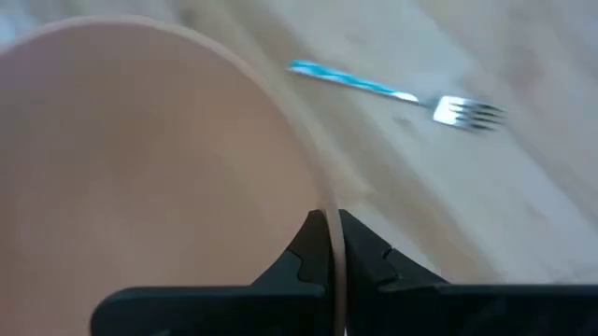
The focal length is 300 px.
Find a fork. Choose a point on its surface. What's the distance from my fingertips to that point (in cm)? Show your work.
Where the fingertips would meet: pixel (329, 221), depth ≈ 10.9 cm
Fork: pixel (460, 112), depth ≈ 24.5 cm
Ahead = object depth − fingertip depth = 24.5 − 10.9 = 13.6 cm
Right of the fingertips ≈ 12.0 cm
Down from the fingertips ≈ -6.5 cm
Straight-line distance = √(ahead² + right² + down²) = √(13.6² + 12.0² + (-6.5)²) = 19.3 cm
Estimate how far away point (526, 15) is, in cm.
23.4
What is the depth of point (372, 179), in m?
0.263
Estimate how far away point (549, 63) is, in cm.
22.8
